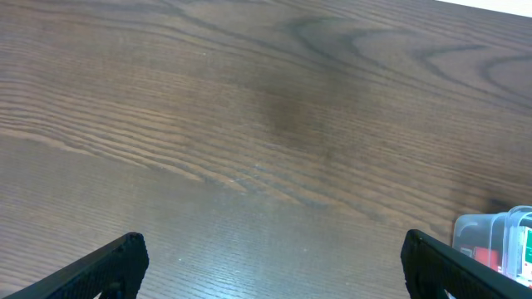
**Question:** Should the hand be moved left or right to match up with the container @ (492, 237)?
**Answer:** right

**Question:** How far in the gripper's pointing direction does the container lie beyond the fingertips in centimetres?
**Answer:** 15.3 cm

